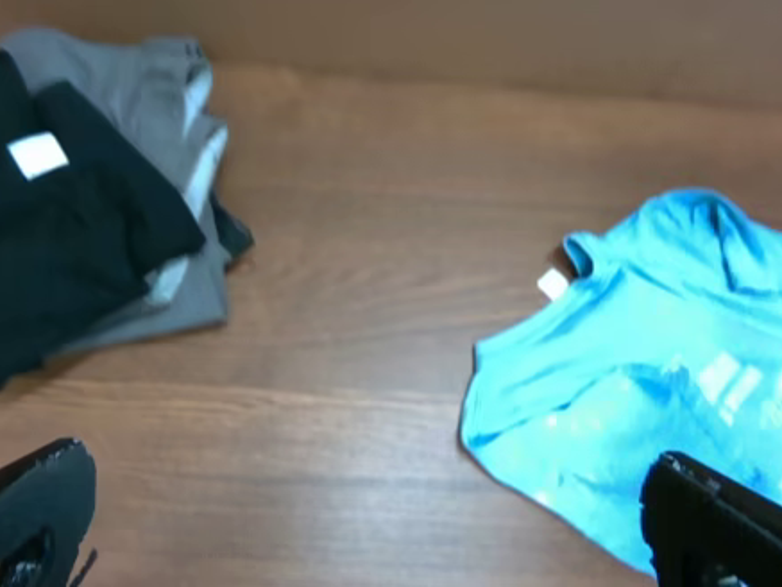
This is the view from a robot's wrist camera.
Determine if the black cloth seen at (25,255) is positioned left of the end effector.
yes
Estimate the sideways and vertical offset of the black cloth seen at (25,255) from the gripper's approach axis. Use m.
left by 0.264 metres, down by 0.113 metres
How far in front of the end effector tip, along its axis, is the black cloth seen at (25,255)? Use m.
0.327 metres
